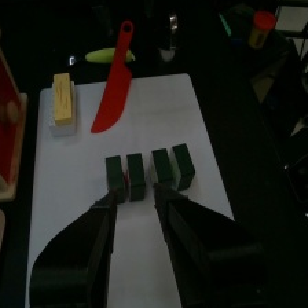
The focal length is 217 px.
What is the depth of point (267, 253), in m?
0.27
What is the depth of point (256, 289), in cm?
7.1
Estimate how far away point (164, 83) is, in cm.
38.0
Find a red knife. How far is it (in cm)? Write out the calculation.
Location: (113, 85)
Edges: (109, 76), (130, 82)
Size in the image = sqrt((130 - 109)^2 + (82 - 76)^2) = 22 px
Actual size: about 3.8 cm
Depth = focal length * actual size / size in the image = 217 * 3.8 / 22 = 37.5 cm
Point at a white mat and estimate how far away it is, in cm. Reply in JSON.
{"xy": [197, 134], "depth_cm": 33.9}
